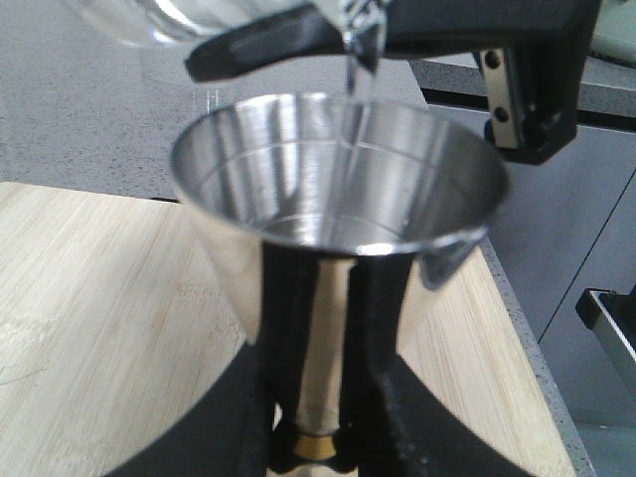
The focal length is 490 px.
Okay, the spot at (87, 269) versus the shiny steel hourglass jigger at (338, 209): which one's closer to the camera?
shiny steel hourglass jigger at (338, 209)
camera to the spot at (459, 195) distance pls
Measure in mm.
95
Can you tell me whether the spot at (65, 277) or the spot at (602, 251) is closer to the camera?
spot at (65, 277)
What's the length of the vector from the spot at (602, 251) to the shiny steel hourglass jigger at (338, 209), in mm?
865
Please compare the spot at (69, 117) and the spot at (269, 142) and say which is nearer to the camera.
spot at (269, 142)
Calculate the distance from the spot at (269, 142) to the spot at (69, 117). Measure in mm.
353
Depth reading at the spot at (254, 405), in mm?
76
